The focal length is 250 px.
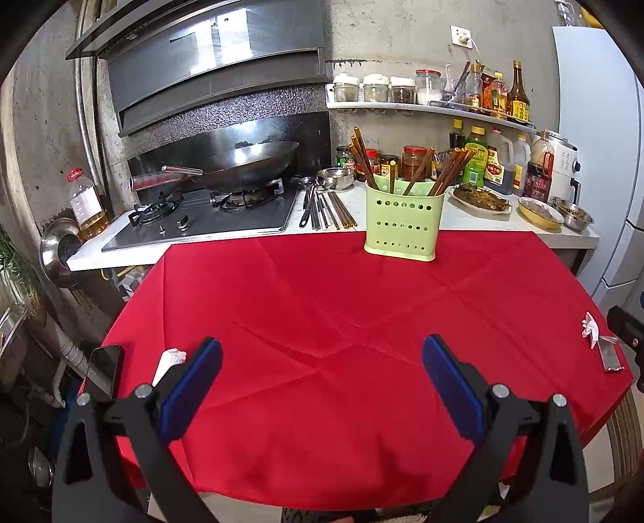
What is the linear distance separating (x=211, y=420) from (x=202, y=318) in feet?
0.583

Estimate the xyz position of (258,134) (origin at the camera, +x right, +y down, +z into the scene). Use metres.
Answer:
(-0.232, -0.504, 0.795)

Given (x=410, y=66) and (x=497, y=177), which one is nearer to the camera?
(x=410, y=66)

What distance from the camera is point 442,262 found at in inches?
17.06

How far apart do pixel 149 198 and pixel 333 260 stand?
1.024m

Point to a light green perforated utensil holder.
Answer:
(403,221)

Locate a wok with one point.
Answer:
(245, 165)

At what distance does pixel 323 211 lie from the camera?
0.646 m

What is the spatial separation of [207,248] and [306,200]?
1.064 ft

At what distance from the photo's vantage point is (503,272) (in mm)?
393

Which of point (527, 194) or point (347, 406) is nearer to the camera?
point (347, 406)

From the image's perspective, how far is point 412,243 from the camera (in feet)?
1.421

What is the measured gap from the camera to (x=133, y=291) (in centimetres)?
86.3

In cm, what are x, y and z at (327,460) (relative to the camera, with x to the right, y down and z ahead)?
(0.6, 19.0, 19.7)

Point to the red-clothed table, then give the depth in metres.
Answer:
[322,322], 0.348 metres

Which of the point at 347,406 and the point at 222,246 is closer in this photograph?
the point at 347,406

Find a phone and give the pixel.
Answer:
[105,365]

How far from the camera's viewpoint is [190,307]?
1.272 feet

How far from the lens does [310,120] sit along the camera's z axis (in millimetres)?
760

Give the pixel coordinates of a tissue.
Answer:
(171, 359)

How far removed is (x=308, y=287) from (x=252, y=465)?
0.284 m

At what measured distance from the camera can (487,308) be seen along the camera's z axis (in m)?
0.332
